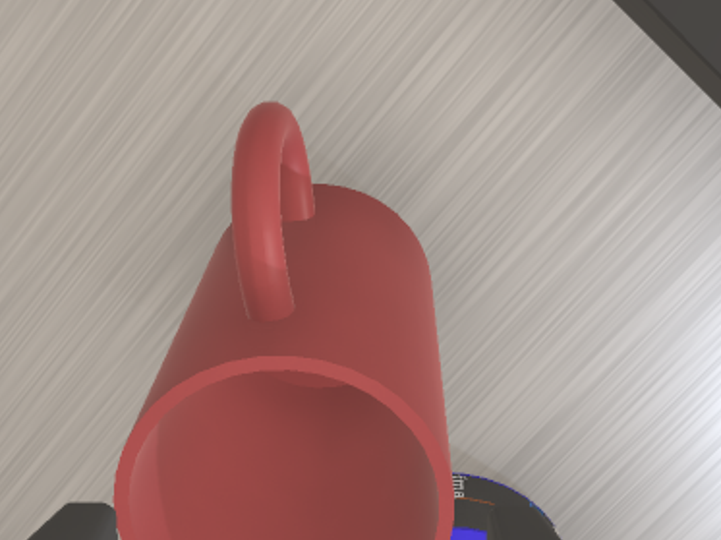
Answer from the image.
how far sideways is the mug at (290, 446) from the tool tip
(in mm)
That's 12 millimeters left.
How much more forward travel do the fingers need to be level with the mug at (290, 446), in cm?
10.5 centimeters more.
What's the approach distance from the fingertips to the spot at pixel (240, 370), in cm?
Around 3.6 centimeters to go.
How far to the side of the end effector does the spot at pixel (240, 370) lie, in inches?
That's 0.6 inches left.
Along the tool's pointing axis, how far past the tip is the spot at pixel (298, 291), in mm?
Estimated 64 millimeters.
